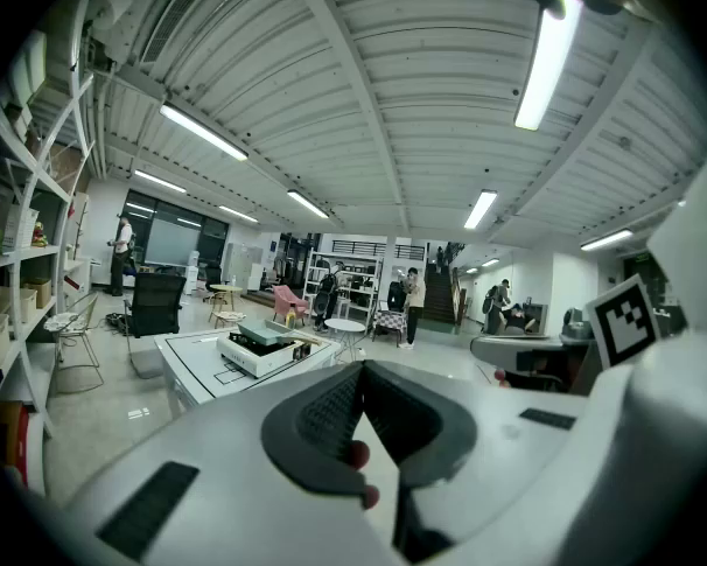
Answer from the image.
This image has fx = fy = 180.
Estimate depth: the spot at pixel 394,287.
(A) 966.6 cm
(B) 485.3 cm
(B)
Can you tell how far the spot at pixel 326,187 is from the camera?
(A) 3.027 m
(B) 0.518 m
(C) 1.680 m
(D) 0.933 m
(A)
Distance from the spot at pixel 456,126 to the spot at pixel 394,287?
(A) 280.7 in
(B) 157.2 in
(B)
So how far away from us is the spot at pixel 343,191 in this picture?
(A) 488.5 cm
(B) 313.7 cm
(B)
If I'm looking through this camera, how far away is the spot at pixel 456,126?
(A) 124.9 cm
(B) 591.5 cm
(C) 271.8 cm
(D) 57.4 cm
(A)
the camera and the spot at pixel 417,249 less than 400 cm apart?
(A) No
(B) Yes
(A)
